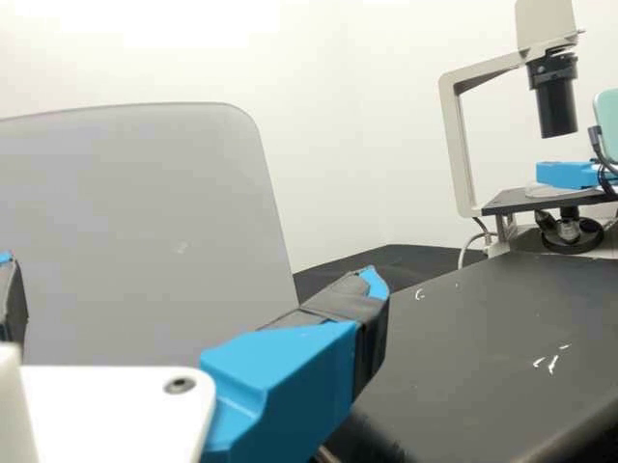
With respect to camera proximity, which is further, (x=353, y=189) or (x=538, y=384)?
(x=353, y=189)

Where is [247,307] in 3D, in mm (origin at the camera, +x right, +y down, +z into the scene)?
(-59, 74, 429)

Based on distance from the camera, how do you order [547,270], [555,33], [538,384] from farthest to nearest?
[555,33]
[547,270]
[538,384]

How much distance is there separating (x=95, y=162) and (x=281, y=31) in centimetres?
100.7

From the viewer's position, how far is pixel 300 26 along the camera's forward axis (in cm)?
125.4

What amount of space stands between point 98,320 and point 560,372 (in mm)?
334

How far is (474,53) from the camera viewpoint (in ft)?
3.340

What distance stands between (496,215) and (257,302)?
34.8cm

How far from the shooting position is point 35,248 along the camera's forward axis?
337mm

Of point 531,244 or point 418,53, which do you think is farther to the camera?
point 418,53

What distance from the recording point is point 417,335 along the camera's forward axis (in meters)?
0.341

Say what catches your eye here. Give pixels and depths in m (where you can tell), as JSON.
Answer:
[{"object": "black slab", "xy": [502, 339], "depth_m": 0.304}, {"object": "microscope", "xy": [542, 97]}]

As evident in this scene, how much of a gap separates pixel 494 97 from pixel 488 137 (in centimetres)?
9.0

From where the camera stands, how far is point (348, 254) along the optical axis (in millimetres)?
1345

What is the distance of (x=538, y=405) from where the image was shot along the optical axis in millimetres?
223

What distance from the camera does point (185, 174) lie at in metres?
0.402

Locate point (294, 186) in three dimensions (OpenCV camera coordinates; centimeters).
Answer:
(-3.8, -13.6, 125.0)

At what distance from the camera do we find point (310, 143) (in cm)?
127.5
